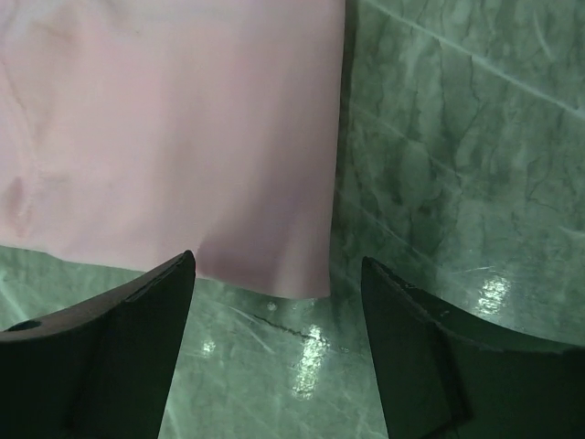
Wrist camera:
The camera is separated from the spot at pixel [89, 366] by 74 mm.
The straight-line distance between the spot at pixel [137, 194] and the spot at pixel [491, 282] is 168 mm.
The range from the camera to the spot at pixel [298, 99] is 156 mm.
Of the pair the spot at pixel [491, 282] and the spot at pixel [137, 194], the one farther out is the spot at pixel [137, 194].
Seen from the camera, of the spot at pixel [186, 57] and the spot at pixel [552, 261] the further one is the spot at pixel [186, 57].
The camera depth at the spot at pixel [566, 317] is 138 mm.
